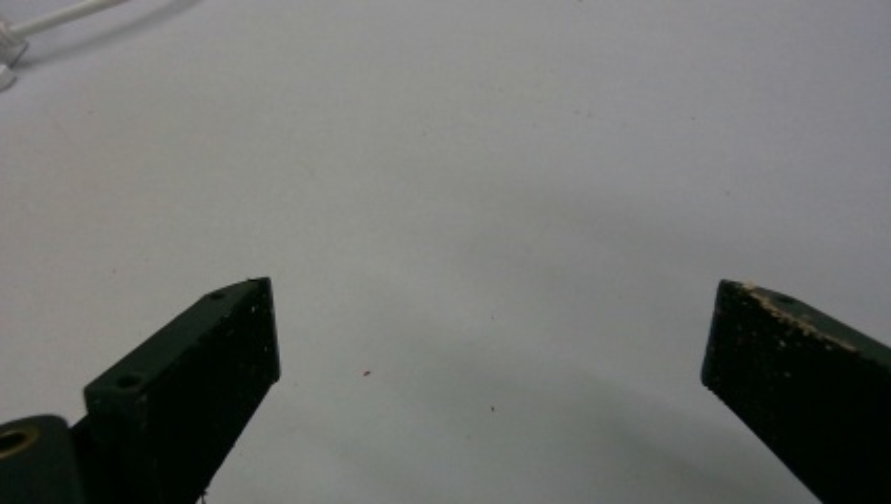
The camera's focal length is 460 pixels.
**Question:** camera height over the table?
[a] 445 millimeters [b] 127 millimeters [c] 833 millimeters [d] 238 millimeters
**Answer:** [b]

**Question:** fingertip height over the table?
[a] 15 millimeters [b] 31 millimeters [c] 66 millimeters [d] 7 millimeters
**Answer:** [b]

